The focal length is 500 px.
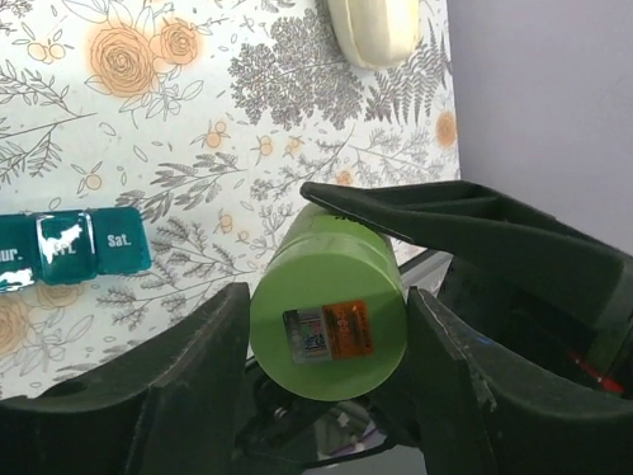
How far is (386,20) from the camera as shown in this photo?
0.38 meters

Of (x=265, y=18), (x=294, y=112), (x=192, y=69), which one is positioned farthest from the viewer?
(x=294, y=112)

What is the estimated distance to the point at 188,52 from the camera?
33.8 cm

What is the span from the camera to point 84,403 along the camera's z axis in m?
0.07

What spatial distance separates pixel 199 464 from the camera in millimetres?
99

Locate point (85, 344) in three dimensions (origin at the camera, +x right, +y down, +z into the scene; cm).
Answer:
(-14.5, 6.7, 31.5)

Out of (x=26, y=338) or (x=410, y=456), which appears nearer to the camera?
(x=26, y=338)

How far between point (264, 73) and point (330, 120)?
0.08 meters

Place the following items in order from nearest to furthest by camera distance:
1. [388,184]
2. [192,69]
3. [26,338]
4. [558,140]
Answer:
[26,338] < [192,69] < [388,184] < [558,140]

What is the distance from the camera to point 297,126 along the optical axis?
0.41 metres

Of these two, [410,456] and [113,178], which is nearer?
[113,178]

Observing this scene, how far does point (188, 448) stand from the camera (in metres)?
0.09

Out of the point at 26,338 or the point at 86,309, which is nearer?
the point at 26,338

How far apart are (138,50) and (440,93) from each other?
0.34 m

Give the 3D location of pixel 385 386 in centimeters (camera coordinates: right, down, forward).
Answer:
(2.6, 5.7, 18.8)

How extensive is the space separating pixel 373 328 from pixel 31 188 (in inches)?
9.07

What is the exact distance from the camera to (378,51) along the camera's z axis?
1.292ft

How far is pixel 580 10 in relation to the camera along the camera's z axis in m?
0.48

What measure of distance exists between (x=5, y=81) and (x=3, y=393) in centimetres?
17.3

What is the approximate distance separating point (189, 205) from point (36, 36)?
0.438 ft

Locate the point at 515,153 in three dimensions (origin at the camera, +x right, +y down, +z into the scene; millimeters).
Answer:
(233, -99, 573)

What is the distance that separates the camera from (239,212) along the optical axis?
38.2 cm
